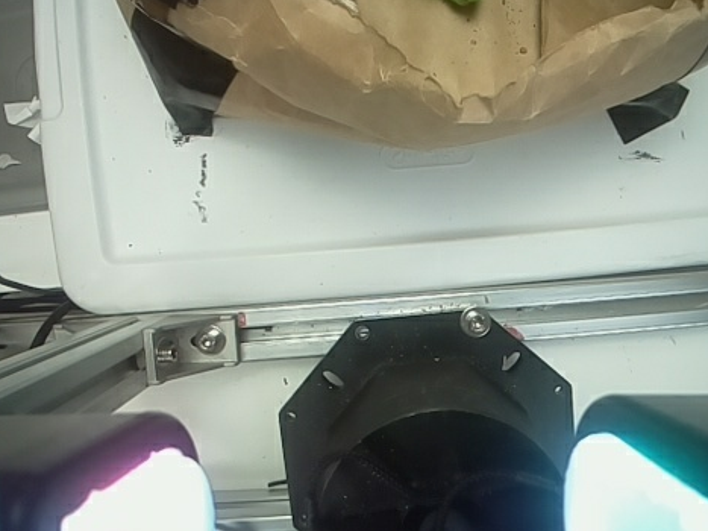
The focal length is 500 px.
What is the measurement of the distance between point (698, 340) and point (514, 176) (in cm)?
13.7

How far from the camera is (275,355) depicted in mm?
273

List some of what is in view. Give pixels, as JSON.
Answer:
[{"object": "metal rail", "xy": [516, 323]}]

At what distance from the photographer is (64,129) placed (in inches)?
10.91

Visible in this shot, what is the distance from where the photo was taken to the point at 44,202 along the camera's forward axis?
281mm

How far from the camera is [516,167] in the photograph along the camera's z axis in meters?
0.267

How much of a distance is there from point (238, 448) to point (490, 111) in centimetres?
21.9

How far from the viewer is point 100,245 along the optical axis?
276 mm

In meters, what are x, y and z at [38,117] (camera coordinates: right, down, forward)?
(-0.180, -0.084, 0.280)

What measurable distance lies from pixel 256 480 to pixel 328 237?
13.8 centimetres

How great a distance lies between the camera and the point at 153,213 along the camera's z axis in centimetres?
27.6

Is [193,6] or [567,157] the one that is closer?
[193,6]

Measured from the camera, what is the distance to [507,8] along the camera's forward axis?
266 mm

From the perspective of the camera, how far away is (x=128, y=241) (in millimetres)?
276

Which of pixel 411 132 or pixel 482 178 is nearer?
pixel 411 132

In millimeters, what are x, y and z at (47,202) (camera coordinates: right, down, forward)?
(-173, -36, 280)

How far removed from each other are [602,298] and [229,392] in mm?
209
